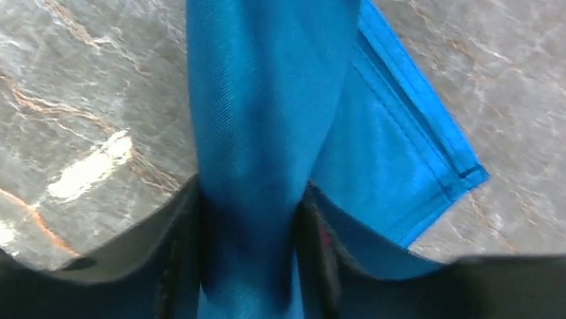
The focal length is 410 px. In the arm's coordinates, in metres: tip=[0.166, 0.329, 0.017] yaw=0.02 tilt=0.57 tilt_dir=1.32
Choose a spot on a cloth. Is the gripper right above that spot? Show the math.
Cloth: pixel (306, 90)
Where the gripper would land: (248, 183)
Gap right in the picture ≈ 0.015 m
Gap up in the picture ≈ 0.039 m
Picture right, in the arm's axes = (cos(yaw), sin(yaw)) = (cos(0.02), sin(0.02)) = (1.000, 0.020)
Picture up, in the arm's axes = (-sin(yaw), cos(yaw)) = (-0.020, 1.000)
Move = gap right × picture right + gap up × picture up = 0.015 × (1.000, 0.020) + 0.039 × (-0.020, 1.000) = (0.014, 0.039) m
New position = tip + move = (0.166, 0.329) + (0.014, 0.039) = (0.180, 0.368) m
Length of the move = √(0.014² + 0.039²) = 0.041 m
Lined up (within 0.02 m)? 0.041 ≥ 0.02, so no
